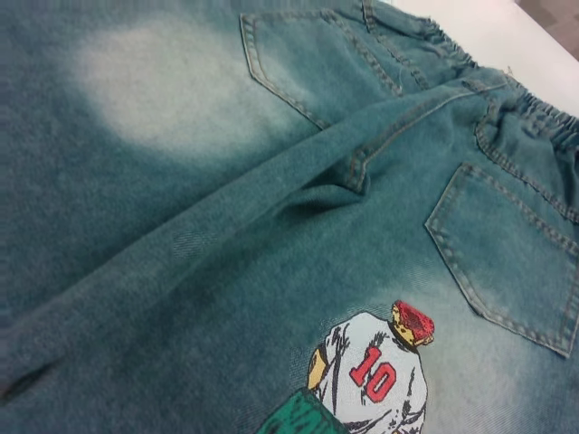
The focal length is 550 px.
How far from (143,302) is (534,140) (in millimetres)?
403

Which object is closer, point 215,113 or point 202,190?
point 202,190

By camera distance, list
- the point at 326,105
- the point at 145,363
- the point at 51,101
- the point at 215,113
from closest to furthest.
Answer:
the point at 145,363 < the point at 51,101 < the point at 215,113 < the point at 326,105

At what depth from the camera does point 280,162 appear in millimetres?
261

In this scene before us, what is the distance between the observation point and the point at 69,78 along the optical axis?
272mm

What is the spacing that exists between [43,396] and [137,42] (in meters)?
0.209

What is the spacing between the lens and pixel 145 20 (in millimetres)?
331

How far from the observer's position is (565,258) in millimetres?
405

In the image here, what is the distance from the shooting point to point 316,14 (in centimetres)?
44.9

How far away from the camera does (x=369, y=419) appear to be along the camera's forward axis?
241 millimetres

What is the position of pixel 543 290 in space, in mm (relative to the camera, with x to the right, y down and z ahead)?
(170, 46, 365)

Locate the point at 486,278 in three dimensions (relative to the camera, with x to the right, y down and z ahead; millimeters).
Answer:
(125, 36, 343)

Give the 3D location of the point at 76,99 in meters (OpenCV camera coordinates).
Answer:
(-0.099, -0.058, 0.266)

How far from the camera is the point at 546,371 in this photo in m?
0.317

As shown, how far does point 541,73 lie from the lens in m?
0.652

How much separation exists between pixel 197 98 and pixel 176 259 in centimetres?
13.7

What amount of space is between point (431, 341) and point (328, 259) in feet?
0.223

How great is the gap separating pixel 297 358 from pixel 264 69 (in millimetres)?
207

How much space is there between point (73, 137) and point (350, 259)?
14.9 centimetres

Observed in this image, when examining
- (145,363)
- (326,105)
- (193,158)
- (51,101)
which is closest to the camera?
(145,363)

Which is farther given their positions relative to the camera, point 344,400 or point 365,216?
point 365,216

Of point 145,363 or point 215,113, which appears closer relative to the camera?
point 145,363

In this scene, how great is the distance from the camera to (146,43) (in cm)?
31.9
